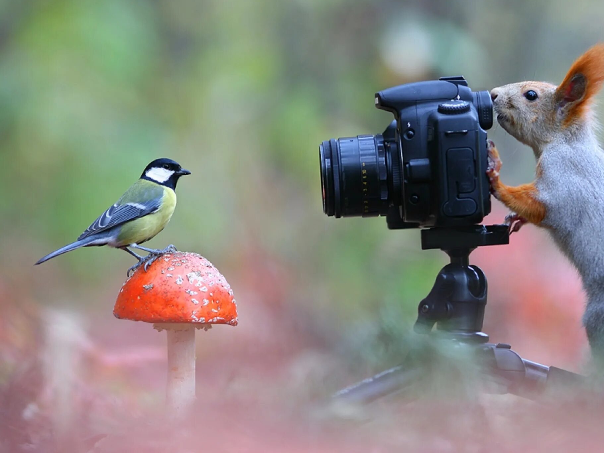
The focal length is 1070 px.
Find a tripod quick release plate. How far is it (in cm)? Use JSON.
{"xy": [465, 236], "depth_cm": 92.3}
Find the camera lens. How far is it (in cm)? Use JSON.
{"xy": [358, 175], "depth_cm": 91.4}
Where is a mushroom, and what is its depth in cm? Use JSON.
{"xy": [177, 312], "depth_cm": 79.5}
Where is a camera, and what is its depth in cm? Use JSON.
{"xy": [415, 160], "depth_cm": 90.9}
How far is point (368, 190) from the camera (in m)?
0.916
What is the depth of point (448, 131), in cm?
89.7
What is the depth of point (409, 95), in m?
0.923
